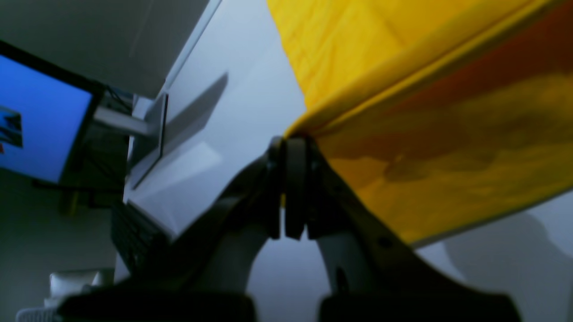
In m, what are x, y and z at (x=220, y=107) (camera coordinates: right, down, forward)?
(-0.130, -0.104, 0.447)

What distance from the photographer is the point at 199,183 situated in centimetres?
44.9

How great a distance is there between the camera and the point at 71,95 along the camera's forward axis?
398mm

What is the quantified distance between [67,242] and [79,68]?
368.3 centimetres

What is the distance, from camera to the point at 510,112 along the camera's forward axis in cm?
14.0

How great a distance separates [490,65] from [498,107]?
0.084 feet

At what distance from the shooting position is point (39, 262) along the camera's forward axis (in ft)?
9.557

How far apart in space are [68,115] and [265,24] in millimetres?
406

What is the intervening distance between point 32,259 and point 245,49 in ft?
13.693

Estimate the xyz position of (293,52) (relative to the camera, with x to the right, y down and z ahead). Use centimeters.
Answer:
(0.3, -14.1, 30.7)

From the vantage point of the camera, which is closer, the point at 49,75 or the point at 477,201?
the point at 477,201

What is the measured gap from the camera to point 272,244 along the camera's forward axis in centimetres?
27.6

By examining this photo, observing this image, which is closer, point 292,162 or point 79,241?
point 292,162

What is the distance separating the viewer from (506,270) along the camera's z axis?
0.128m

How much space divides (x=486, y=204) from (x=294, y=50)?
259mm

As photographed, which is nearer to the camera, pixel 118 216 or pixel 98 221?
pixel 118 216

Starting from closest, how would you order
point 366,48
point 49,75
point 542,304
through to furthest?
point 542,304 < point 366,48 < point 49,75

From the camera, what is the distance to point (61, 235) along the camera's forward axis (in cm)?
317.5

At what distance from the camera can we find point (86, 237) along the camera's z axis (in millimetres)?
3312

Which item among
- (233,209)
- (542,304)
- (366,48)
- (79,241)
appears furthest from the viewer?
(79,241)

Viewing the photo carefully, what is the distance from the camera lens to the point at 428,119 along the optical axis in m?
0.163

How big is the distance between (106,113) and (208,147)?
478 mm

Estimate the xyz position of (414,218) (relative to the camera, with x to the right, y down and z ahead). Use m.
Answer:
(0.084, 0.038, 0.165)
